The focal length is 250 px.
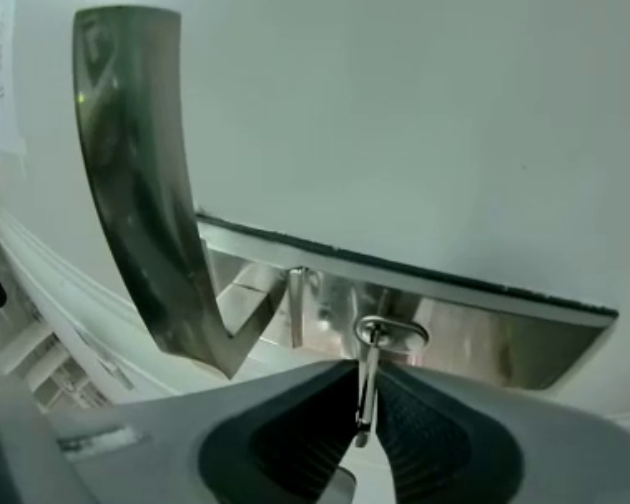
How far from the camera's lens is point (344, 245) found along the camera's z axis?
0.11m

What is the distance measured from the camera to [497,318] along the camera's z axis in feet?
0.30

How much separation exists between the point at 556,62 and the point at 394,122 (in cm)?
5.9

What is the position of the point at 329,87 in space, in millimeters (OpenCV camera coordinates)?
(3, -57, 77)

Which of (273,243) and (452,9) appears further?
(273,243)

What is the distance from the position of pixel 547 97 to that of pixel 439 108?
0.04 m

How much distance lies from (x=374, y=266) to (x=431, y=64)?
81 mm

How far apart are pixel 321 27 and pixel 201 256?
9.6cm

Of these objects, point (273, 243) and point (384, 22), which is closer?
point (384, 22)

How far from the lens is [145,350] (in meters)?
0.25

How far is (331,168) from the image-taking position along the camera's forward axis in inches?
3.65

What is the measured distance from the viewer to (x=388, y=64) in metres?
0.07

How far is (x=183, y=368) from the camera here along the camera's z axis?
0.24 metres

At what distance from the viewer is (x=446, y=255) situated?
93mm

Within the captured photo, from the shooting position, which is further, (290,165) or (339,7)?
(290,165)

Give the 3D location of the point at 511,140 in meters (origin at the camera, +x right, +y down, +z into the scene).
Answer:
(0.064, -0.037, 0.062)

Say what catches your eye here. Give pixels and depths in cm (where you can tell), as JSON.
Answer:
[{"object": "lock cylinder", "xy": [393, 336], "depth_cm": 12.0}, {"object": "small metal key", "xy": [364, 396]}, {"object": "lever handle", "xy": [143, 193], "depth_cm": 5.8}]

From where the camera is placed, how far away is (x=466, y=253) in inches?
3.53
